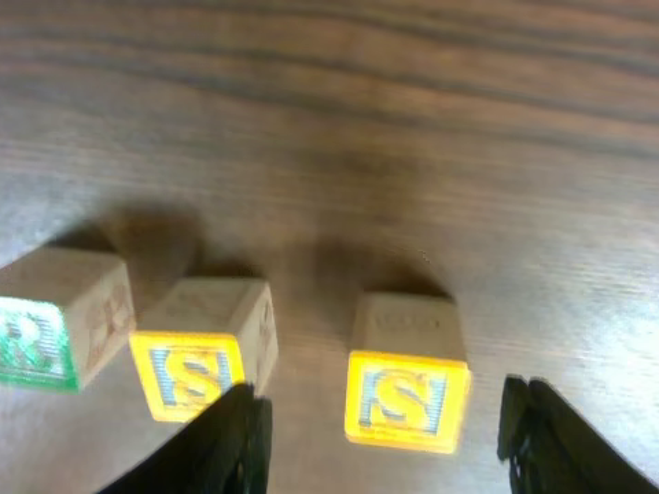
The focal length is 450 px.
<question>Which sits closer to the camera, the spot at pixel (103, 146) or the spot at pixel (257, 424), in this frame?</question>
<answer>spot at pixel (257, 424)</answer>
<question>Estimate the distance that separates the spot at pixel (188, 238) and the spot at pixel (103, 146). Give it in millimeters.</question>
<answer>35</answer>
<question>What's the distance to the spot at pixel (100, 213) from the camera position (millimeters)?</question>
<answer>143</answer>
<question>depth from camera for the spot at pixel (383, 415)
Give it in millimeters.</question>
<answer>119</answer>
<question>Say the depth of the spot at pixel (599, 297). Give it in millimeters.</question>
<answer>127</answer>
<question>Distance of the spot at pixel (188, 238) from the lens (millimeters)?</question>
<answer>141</answer>
<question>Depth reading at the spot at pixel (332, 309) (millimeters)?</question>
<answer>144</answer>
<question>How far is it from the spot at pixel (257, 424) over to the spot at pixel (383, 415) (millimeters)?</question>
<answer>40</answer>
